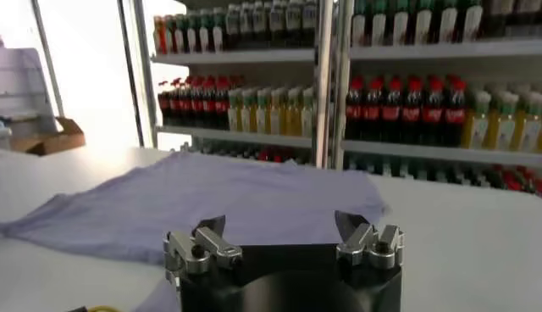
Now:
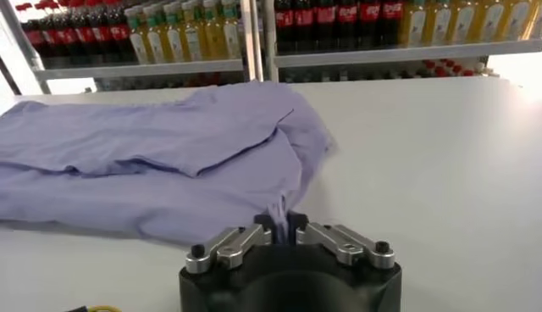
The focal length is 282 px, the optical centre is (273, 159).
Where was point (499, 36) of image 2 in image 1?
out of view
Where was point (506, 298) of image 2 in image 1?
[448, 284]
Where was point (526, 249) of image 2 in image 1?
[478, 263]
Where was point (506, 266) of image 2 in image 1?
[458, 269]
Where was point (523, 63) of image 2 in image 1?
out of view
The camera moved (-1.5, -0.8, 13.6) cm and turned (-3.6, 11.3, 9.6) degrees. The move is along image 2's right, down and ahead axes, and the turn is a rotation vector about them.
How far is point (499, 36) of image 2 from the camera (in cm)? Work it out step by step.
Same point in image 1: out of view, so can't triangulate
Depth ≈ 90.7 cm
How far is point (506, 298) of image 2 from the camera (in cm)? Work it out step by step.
Same point in image 1: (448, 284)
Lens distortion: small
Corrected for the turn = (448, 284) rotated by (3.6, -11.3, -9.6) degrees = (390, 230)
Disparity in x = 390 − 506 = -116 px
Pixels from centre = 390 − 273 = 117 px
Depth = (focal length × move right − pixels from centre × move ahead) ÷ disparity = (282 × (-1.5) − 117 × 13.6) ÷ (-116) = (-423 − 1591.2) ÷ (-116) = -2014.2 ÷ (-116) = 17.4 cm
